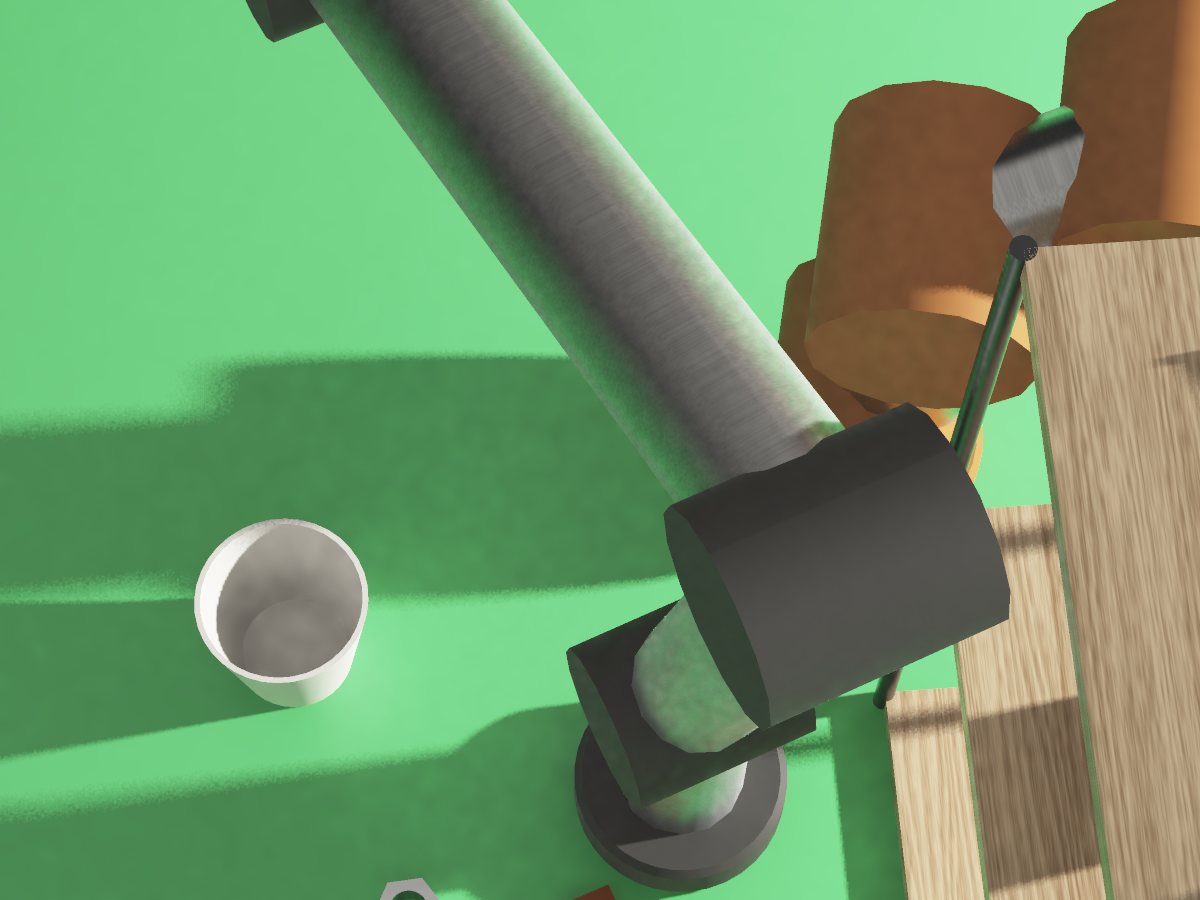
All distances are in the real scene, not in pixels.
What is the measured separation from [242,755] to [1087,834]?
516 millimetres

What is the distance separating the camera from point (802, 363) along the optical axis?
1598 millimetres

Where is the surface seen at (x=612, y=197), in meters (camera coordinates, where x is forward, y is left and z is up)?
(1.144, -0.005, 0.096)

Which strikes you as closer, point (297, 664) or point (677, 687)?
point (677, 687)

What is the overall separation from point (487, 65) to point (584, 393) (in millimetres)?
553

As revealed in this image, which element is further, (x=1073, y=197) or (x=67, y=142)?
(x=67, y=142)

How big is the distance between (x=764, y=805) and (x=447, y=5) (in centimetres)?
55.6

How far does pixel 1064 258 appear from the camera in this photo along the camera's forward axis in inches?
44.60

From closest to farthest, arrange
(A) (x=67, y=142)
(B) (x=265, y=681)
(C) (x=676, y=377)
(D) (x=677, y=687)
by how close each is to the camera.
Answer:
(C) (x=676, y=377), (D) (x=677, y=687), (B) (x=265, y=681), (A) (x=67, y=142)

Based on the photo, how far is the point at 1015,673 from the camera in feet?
4.468

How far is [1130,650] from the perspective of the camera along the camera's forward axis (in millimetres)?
1075

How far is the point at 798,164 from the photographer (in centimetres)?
178.5

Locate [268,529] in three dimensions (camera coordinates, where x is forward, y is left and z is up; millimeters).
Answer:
(1608, 176, -42)

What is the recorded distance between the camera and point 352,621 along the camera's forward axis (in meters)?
1.640

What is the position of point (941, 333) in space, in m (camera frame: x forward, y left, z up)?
(1.319, -0.149, 0.051)

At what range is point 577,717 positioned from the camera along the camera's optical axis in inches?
65.21

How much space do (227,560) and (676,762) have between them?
306 mm

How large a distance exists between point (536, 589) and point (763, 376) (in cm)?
61.1

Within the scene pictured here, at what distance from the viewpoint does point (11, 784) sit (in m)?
1.640

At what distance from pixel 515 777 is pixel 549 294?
55.5 cm

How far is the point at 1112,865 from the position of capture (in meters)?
1.046

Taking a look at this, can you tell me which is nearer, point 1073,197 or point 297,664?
point 1073,197

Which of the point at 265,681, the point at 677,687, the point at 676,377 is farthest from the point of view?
the point at 265,681
